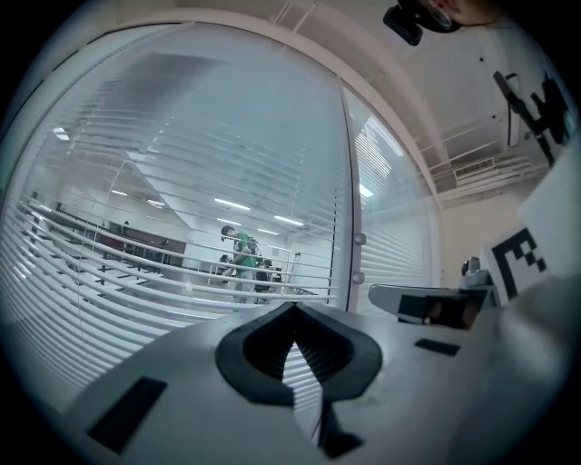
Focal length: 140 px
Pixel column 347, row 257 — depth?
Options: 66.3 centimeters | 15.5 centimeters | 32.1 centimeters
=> 32.1 centimeters
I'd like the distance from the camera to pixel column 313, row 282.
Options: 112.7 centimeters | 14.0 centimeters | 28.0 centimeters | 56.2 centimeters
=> 28.0 centimeters
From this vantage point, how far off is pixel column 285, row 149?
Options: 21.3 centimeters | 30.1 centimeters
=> 30.1 centimeters
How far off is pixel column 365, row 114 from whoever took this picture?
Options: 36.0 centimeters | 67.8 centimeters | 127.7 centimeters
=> 67.8 centimeters
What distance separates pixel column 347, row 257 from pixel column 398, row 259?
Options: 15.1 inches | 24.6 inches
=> 15.1 inches
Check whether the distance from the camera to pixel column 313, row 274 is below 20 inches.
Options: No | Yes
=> Yes
